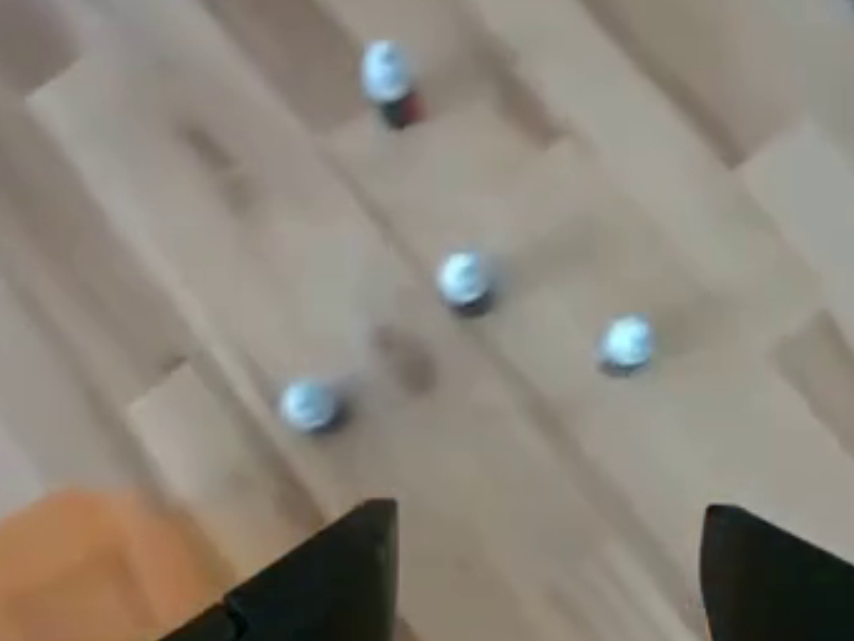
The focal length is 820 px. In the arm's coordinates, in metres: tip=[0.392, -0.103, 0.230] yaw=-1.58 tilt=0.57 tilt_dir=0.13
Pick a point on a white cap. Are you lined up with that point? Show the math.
White cap: at (388, 74)
Spot straight below the gripper: (568, 569)
Error right in the image ≈ -0.066 m
Error up in the image ≈ 0.187 m
Image right, in the arm's axes = (cos(yaw), sin(yaw)) = (cos(-1.58), sin(-1.58)) = (-0.009, -1.000)
Image up, in the arm's axes = (-sin(yaw), cos(yaw)) = (1.000, -0.009)
Move = error right · image right + error up · image up = -0.066 · (-0.009, -1.000) + 0.187 · (1.000, -0.009) = (0.188, 0.064) m
New position = tip + move = (0.392, -0.103) + (0.188, 0.064) = (0.580, -0.039) m
Length of the move = √(0.188² + 0.064²) = 0.199 m
Lined up (within 0.02 m)? 0.199 ≥ 0.02, so no
